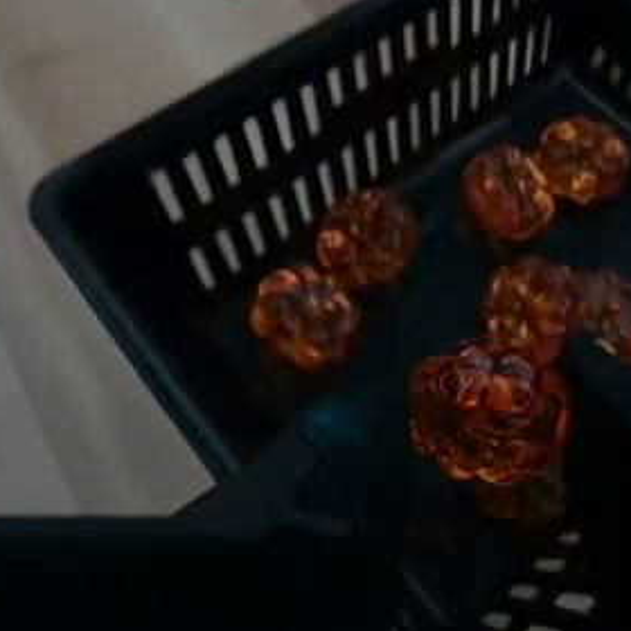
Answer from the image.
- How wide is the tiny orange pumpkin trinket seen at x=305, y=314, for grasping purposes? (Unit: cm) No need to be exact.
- About 2 centimetres.
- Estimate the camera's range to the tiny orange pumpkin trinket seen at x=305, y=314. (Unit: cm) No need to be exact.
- About 16 centimetres.
